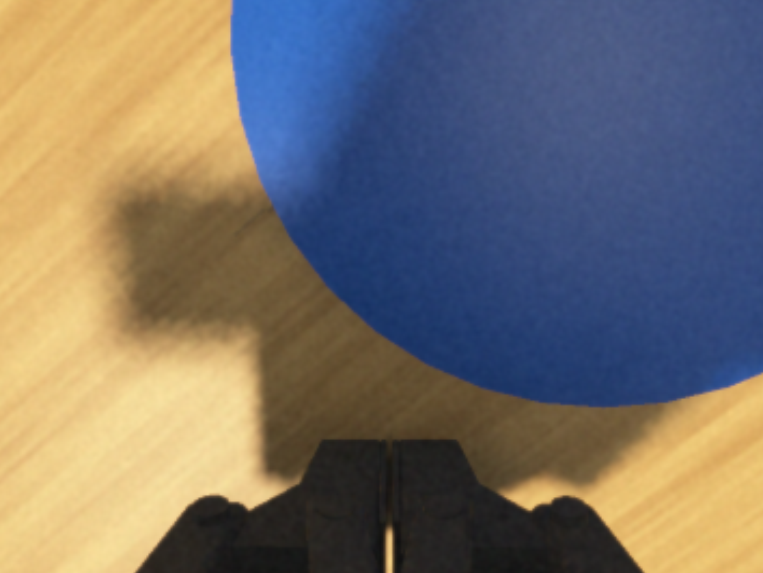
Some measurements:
<question>Based on this wrist cam shot, is the coaster at (630, 33) left of where the TCP is now? True or false?</question>
<answer>False.</answer>
